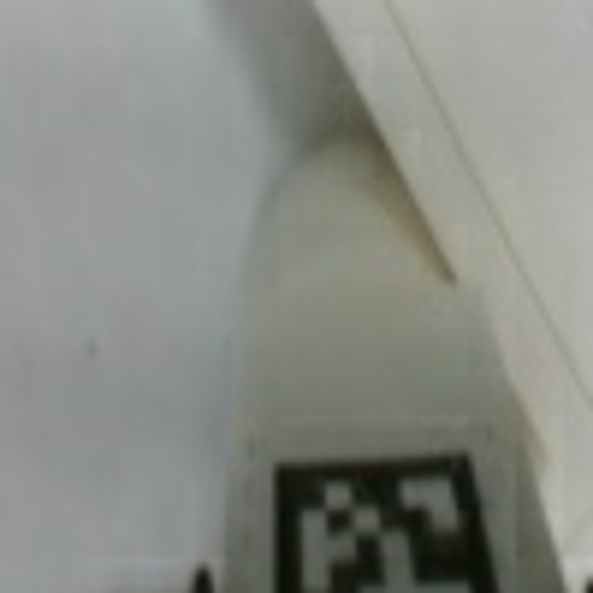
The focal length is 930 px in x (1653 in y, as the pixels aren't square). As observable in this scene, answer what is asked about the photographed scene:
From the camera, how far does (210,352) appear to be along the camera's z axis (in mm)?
153

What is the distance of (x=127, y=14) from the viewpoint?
14.2cm

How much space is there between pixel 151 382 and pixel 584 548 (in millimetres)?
69

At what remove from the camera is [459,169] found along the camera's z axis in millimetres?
119

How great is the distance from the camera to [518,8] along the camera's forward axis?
0.375 feet

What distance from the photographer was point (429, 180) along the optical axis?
0.391ft

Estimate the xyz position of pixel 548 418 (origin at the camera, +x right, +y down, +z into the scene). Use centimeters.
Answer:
(3.4, 0.9, 12.6)

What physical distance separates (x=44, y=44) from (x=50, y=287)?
0.88 inches

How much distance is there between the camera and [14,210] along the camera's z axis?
0.148 meters

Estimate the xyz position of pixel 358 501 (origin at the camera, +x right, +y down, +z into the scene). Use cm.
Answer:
(0.6, 1.0, 8.6)

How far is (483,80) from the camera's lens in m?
0.116

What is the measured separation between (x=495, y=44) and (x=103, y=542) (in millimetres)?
83

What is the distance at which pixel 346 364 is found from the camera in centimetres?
9.8

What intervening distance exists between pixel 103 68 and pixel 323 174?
0.035 m

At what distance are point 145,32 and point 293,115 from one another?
2.4cm

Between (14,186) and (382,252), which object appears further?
(14,186)

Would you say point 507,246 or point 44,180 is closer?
point 507,246

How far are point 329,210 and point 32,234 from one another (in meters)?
0.049

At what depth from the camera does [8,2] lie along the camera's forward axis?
14.1cm

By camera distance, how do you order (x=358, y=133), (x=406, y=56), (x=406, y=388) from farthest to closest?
(x=358, y=133)
(x=406, y=56)
(x=406, y=388)

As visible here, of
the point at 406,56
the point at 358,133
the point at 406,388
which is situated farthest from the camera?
the point at 358,133

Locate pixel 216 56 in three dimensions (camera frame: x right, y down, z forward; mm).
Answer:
(-12, -21, 143)
